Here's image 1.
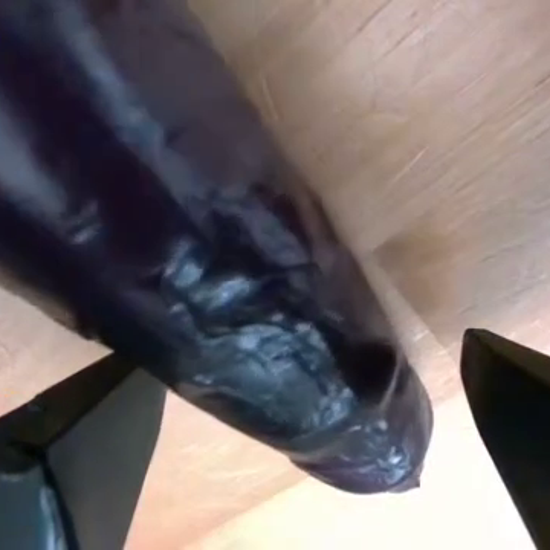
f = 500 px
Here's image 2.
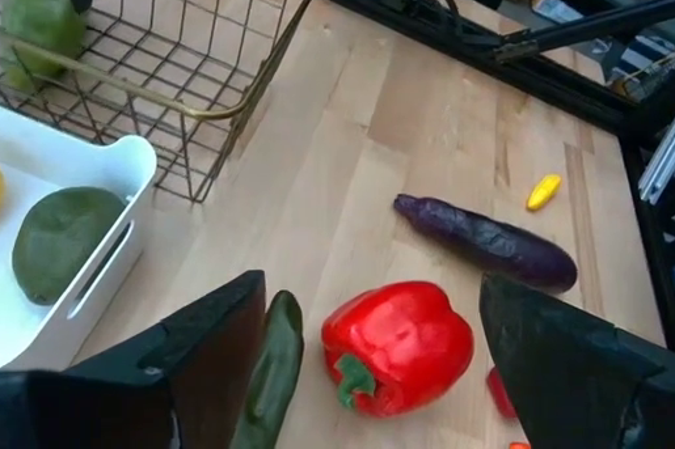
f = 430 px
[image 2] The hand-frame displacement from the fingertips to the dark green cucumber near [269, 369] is 48 mm to the left, 106 mm down and 97 mm forward.
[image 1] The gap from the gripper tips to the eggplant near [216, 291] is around 48 mm.
